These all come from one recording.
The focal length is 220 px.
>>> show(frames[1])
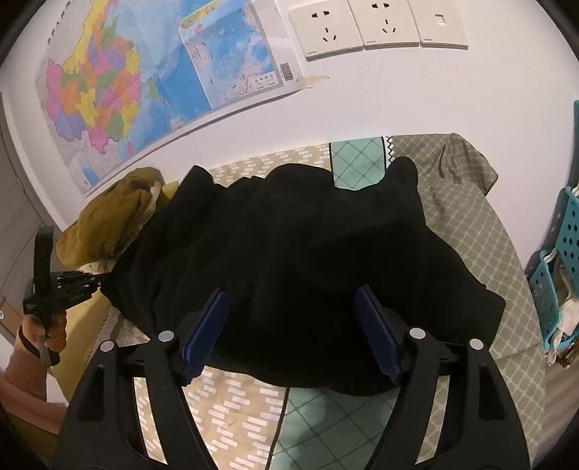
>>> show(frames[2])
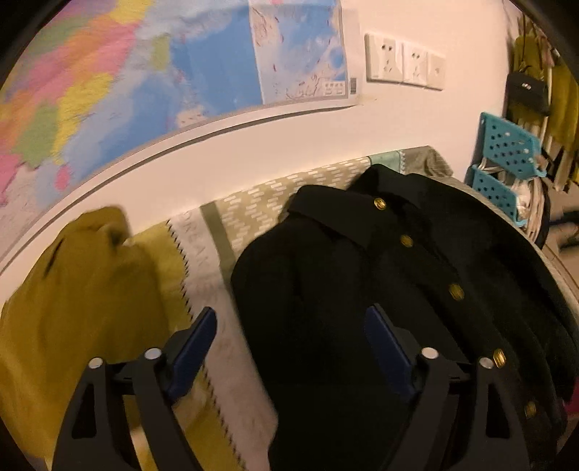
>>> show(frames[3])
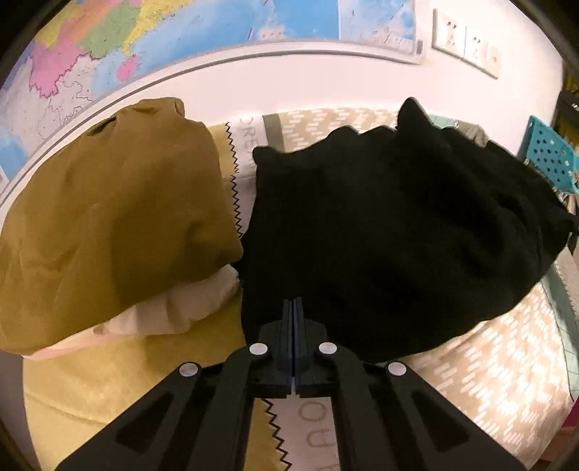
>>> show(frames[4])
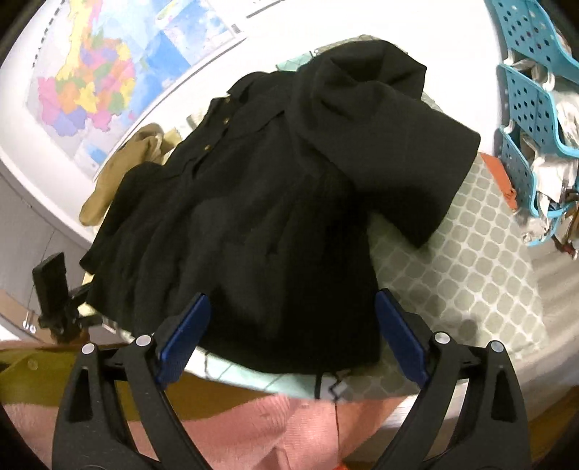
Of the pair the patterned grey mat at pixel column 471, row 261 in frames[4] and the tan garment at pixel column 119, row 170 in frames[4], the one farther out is the tan garment.
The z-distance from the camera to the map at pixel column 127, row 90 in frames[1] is 0.30m.
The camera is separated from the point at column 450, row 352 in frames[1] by 0.06m.
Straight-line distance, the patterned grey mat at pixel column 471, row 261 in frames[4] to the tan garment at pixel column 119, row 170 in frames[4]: 0.65m.
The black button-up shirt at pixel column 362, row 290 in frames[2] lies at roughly 0.20m from the camera.
